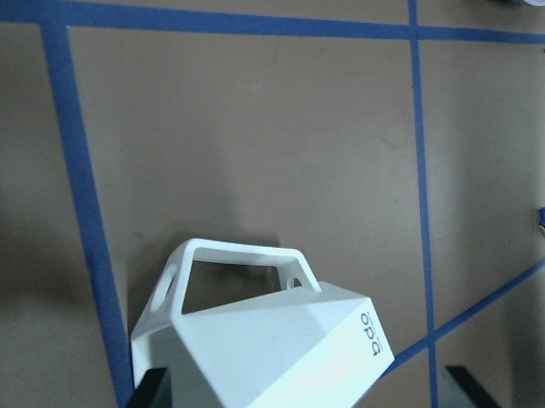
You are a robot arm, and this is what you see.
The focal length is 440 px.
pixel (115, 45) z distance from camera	7.5 inches
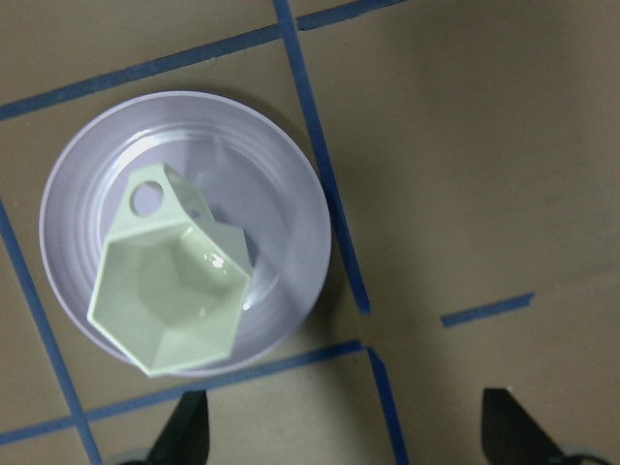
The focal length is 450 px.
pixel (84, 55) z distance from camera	12.4 inches
